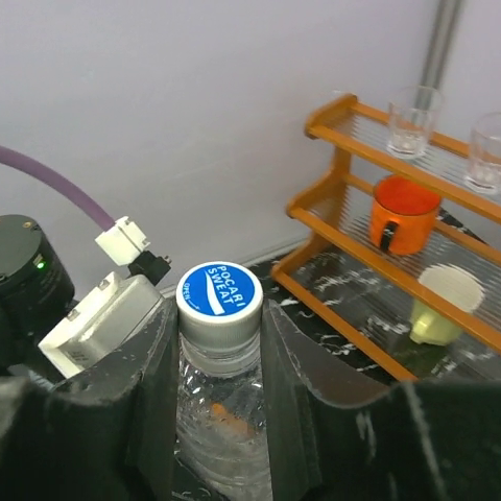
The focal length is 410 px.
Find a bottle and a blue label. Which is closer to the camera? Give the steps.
Bottle: at (220, 422), depth ≈ 16.3 cm
Blue label: at (216, 289), depth ≈ 13.5 cm
Depths: 13.5 < 16.3
Closer to the camera: blue label
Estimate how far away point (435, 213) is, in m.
0.535
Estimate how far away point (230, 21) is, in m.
0.561
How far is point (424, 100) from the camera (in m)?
0.505
